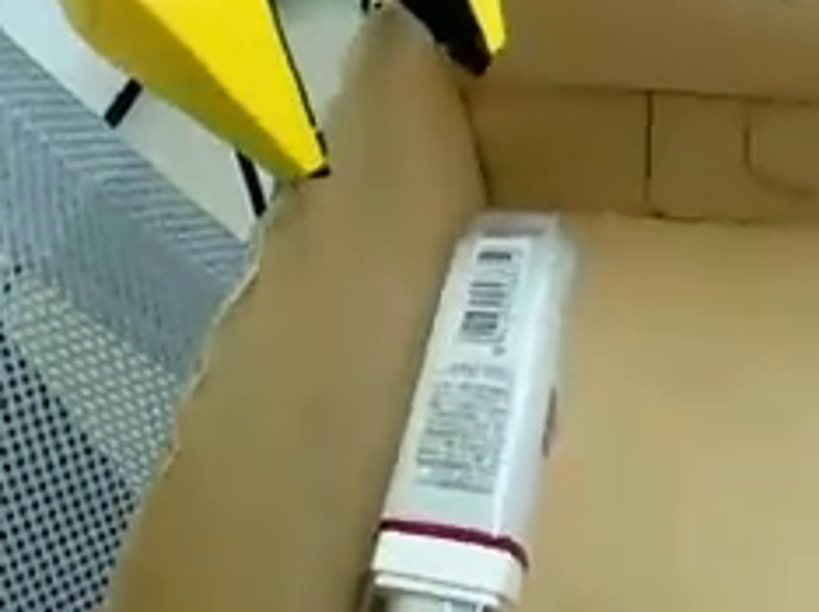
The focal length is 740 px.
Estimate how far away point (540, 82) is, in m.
0.168
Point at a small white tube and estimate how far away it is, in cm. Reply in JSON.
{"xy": [449, 561], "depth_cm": 13.0}
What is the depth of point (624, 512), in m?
0.157
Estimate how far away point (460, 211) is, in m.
0.178
